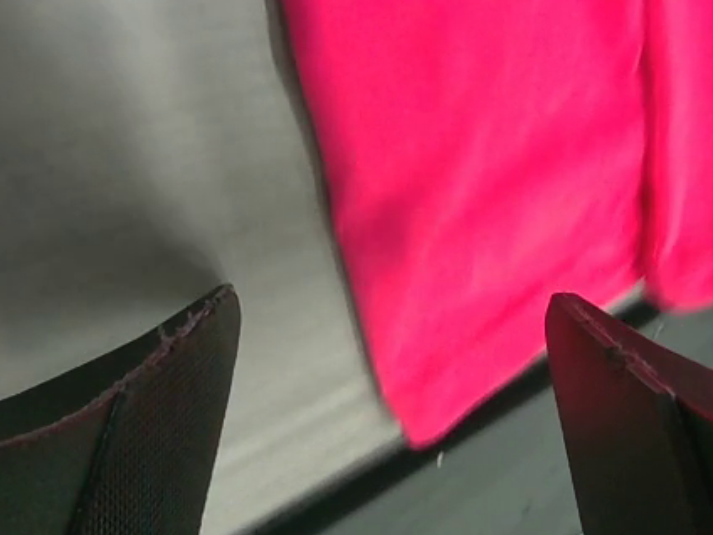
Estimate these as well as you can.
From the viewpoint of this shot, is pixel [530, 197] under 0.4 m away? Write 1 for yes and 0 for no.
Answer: 1
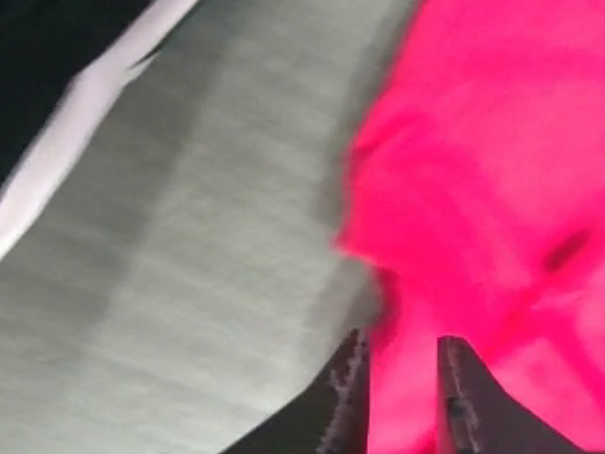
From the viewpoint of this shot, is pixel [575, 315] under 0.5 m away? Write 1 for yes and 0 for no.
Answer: 1
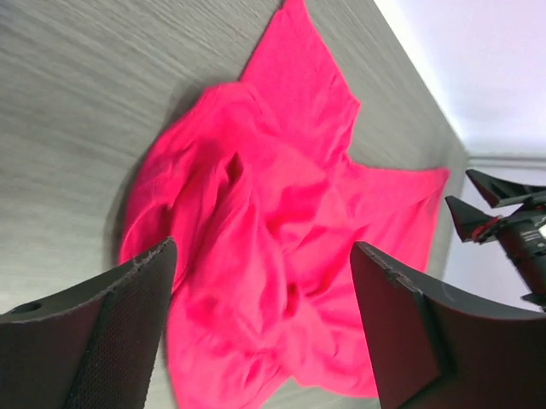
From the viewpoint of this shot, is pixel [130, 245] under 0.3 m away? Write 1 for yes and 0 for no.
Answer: 1
